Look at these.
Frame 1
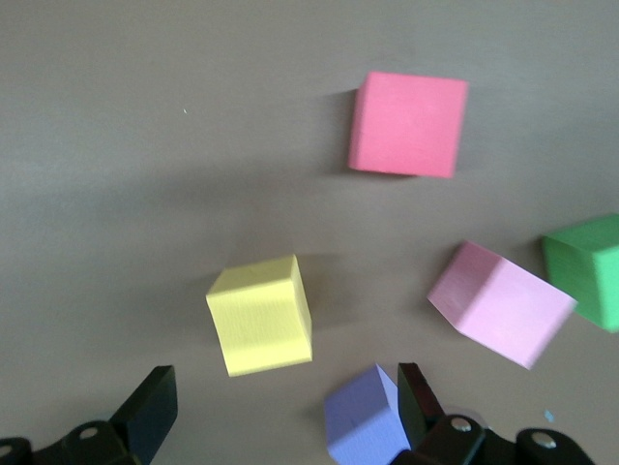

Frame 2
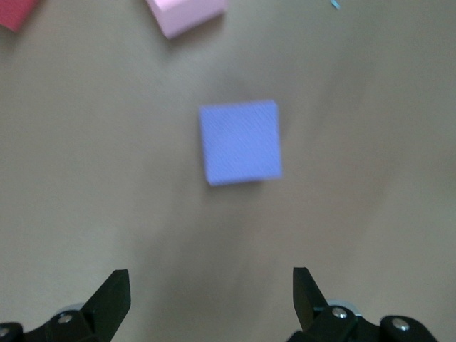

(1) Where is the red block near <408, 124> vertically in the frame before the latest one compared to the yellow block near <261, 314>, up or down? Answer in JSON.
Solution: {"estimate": "up"}
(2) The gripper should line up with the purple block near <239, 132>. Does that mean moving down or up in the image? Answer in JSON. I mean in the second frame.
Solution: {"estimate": "up"}
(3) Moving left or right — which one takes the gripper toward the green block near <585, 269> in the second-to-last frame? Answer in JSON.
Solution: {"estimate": "right"}
